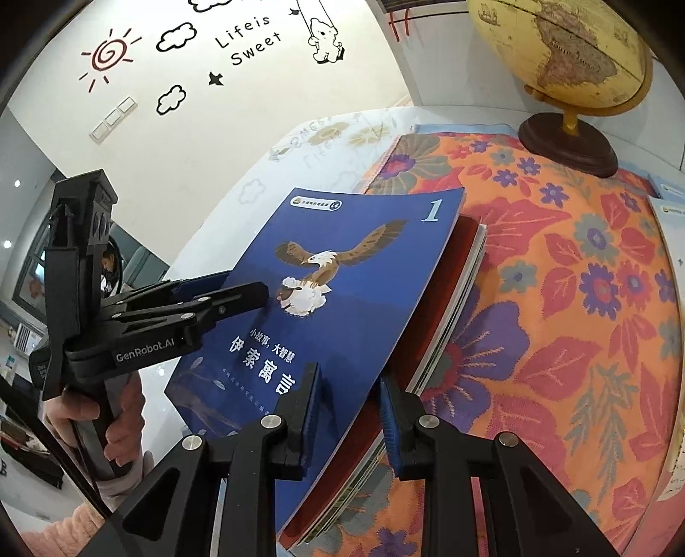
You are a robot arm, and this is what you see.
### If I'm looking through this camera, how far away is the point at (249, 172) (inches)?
Roughly 19.7 inches.

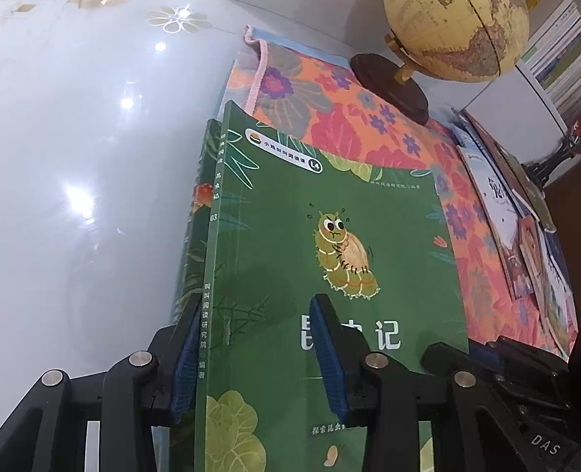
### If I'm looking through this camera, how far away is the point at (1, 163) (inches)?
Roughly 4.9 inches.

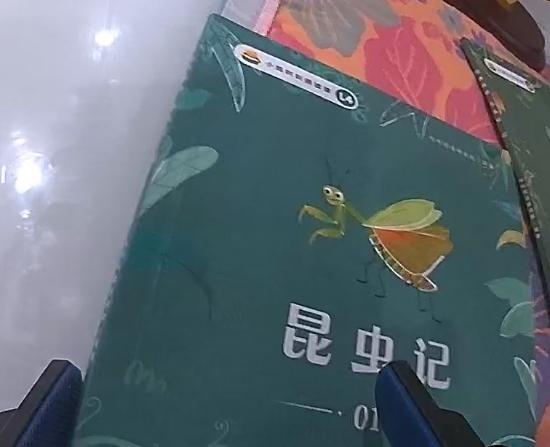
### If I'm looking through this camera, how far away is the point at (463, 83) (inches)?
Roughly 9.7 inches.

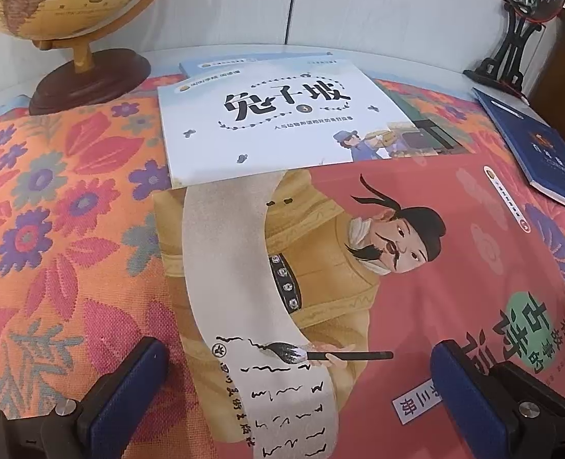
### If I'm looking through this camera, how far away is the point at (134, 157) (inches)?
Roughly 6.9 inches.

